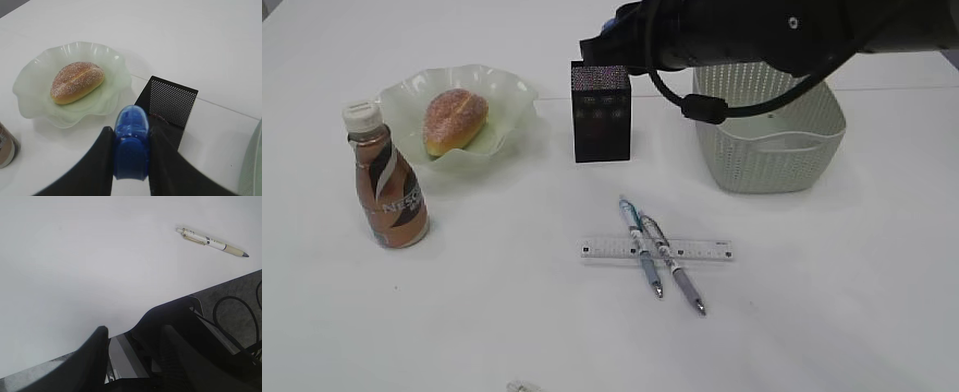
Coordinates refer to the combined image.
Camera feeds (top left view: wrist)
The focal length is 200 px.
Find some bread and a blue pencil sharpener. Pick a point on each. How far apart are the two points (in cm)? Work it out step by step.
Bread: pixel (76, 81), depth ≈ 37.5 cm
Blue pencil sharpener: pixel (131, 138), depth ≈ 9.7 cm
Difference in the image plane ≈ 10.9 cm
Depth difference = 37.5 - 9.7 = 27.8 cm
Distance = √(difference in the image plane² + depth difference²) = √(10.9² + 27.8²) = 29.9 cm
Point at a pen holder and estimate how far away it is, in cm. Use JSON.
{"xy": [168, 110], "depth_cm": 34.0}
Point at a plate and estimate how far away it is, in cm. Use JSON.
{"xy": [29, 87], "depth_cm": 39.5}
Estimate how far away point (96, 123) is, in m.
0.380
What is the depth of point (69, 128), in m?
0.375
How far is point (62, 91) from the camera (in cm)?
37.6
